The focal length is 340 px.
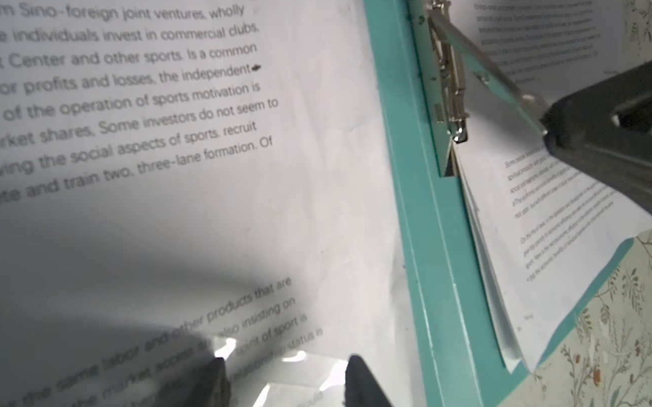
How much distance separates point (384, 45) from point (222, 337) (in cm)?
11.6

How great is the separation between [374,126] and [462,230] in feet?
0.214

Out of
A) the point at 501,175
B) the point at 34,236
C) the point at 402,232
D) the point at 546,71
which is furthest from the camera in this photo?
the point at 546,71

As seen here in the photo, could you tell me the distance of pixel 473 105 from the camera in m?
0.167

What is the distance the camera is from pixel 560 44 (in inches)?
9.08

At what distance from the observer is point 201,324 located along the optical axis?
93 millimetres

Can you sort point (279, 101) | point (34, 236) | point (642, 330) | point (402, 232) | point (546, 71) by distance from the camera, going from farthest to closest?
point (642, 330) > point (546, 71) > point (402, 232) > point (279, 101) > point (34, 236)

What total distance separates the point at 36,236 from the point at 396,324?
11.8 cm

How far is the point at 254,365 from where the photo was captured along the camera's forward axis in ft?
0.335

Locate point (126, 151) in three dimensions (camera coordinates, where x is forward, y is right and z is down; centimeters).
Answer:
(8.2, -5.2, -1.3)

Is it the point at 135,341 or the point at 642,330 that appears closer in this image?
the point at 135,341

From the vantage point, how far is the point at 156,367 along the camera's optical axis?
0.086m

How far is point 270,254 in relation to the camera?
0.345 ft

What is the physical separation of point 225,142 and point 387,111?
2.68 inches

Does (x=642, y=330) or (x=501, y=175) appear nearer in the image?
(x=501, y=175)

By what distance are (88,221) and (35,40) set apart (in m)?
0.042

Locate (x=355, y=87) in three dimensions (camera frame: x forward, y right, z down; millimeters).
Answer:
(126, 10, -41)

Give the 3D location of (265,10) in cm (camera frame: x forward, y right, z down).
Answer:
(10.5, -2.0, -5.8)

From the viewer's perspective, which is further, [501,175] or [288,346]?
[501,175]

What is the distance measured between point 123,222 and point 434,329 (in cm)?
12.5

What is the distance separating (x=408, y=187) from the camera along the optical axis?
0.465 ft

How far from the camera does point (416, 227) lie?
0.144 meters

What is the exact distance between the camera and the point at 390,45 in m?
0.138
